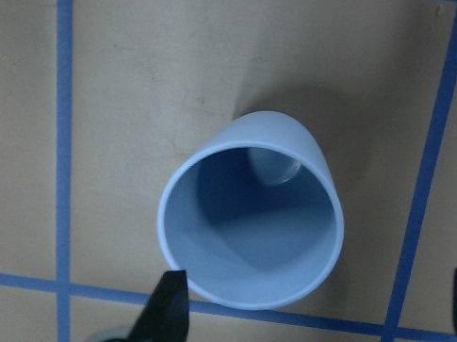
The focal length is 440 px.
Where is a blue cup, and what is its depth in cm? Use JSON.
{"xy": [250, 219], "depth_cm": 25.8}
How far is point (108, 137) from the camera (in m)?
0.288
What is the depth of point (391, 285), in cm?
31.0
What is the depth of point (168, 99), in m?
0.280
